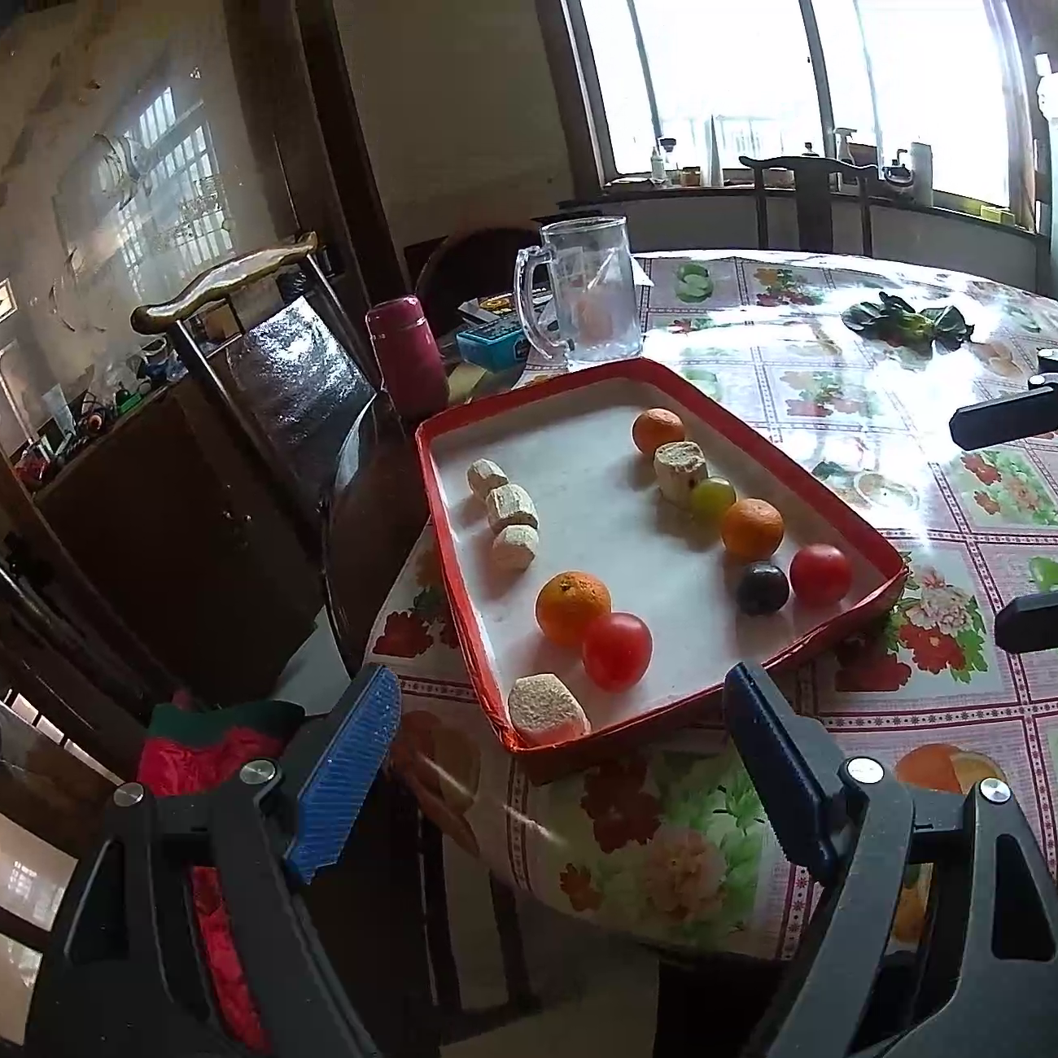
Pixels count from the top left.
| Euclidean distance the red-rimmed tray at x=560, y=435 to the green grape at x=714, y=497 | 15.4 centimeters. |
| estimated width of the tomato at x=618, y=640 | 2.9 centimeters. |
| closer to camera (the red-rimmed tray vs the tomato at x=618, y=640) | The tomato. |
